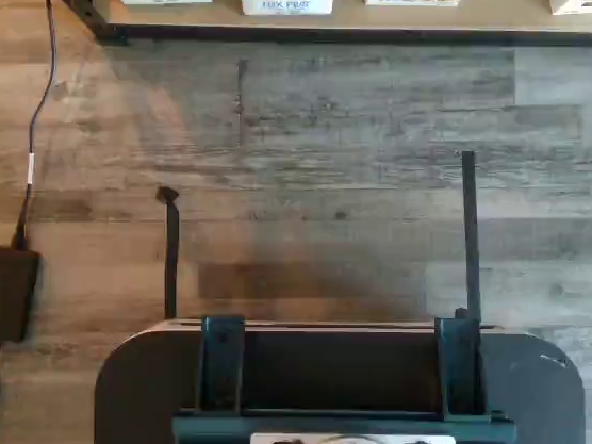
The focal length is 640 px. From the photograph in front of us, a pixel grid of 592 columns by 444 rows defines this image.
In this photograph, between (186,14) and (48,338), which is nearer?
(186,14)

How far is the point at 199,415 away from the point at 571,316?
644 millimetres

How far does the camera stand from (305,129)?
0.995m

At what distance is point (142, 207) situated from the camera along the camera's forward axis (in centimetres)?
99.9

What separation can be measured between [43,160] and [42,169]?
0.049 feet

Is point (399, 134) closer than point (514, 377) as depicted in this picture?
No

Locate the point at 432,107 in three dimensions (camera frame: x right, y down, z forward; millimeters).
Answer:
(210, -176, 993)

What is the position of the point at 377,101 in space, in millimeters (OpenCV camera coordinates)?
(125, -185, 994)

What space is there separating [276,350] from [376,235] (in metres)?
0.369

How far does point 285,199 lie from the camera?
993 millimetres

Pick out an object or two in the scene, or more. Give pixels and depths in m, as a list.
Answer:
- black power adapter [6, 291]: 0.980 m

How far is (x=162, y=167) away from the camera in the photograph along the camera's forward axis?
39.35 inches

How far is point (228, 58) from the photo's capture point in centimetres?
100.2

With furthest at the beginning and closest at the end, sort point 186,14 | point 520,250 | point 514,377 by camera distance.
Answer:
point 520,250, point 186,14, point 514,377

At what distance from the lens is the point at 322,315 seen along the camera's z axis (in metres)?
0.987

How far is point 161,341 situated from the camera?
2.182ft

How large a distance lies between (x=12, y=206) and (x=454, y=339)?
71.4 cm

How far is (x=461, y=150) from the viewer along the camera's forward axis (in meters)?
0.991
